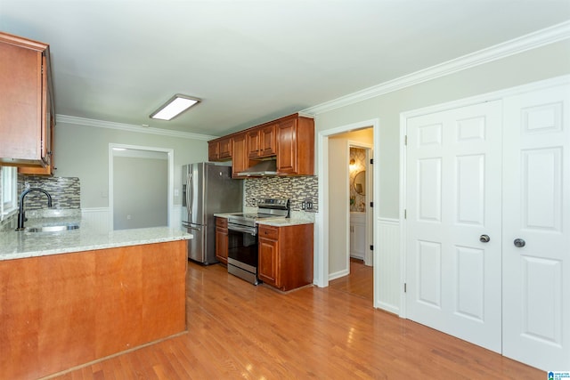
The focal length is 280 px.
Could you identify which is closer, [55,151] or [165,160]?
[55,151]

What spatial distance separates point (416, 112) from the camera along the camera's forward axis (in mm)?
2705

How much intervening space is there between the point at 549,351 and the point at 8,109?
12.9 ft

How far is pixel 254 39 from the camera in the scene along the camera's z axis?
81.8 inches

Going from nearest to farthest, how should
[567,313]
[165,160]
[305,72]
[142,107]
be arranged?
1. [567,313]
2. [305,72]
3. [142,107]
4. [165,160]

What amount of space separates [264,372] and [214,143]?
4.25 m

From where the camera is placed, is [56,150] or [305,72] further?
[56,150]

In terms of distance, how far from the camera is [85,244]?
79.8 inches

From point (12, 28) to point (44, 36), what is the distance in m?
0.17

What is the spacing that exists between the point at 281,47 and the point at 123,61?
141 centimetres

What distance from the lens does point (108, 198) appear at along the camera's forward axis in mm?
4586

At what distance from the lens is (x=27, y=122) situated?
180cm

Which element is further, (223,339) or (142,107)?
(142,107)

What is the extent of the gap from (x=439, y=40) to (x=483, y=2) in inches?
16.7

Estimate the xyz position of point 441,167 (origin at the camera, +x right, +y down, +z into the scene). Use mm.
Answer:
(1426, -203, 2545)

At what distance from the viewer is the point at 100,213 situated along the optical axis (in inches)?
178

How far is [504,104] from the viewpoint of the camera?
217 cm

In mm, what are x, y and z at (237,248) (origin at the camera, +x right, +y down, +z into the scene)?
(-712, 878, 4168)

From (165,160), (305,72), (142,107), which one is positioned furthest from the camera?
(165,160)

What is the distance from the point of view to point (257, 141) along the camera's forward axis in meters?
4.20

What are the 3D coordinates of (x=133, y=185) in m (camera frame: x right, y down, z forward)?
(-3.76, -0.11, 6.91)

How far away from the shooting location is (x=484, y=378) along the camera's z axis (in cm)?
189

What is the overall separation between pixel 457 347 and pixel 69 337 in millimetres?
2945
